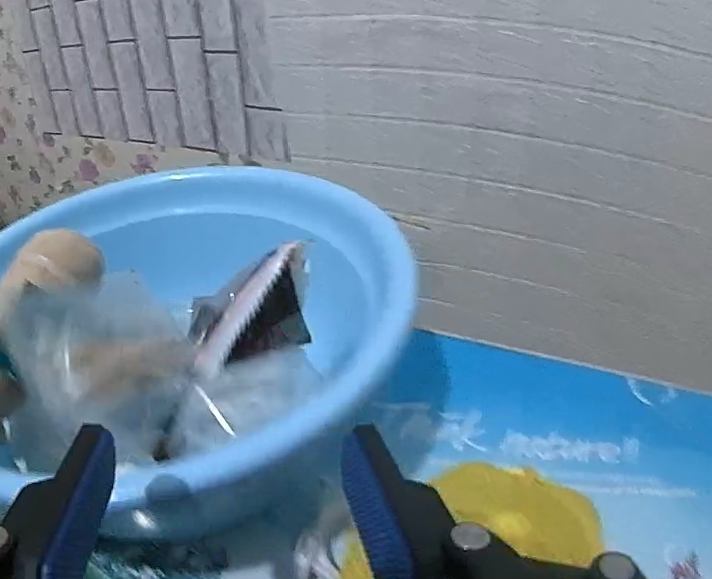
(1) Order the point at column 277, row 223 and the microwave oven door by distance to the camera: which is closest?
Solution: no microwave oven door in this image
(2) How far off is the point at column 64, row 301 from whoever took this picture? Use m.
Solution: about 0.189 metres
(3) dark packet visible?
Solution: yep
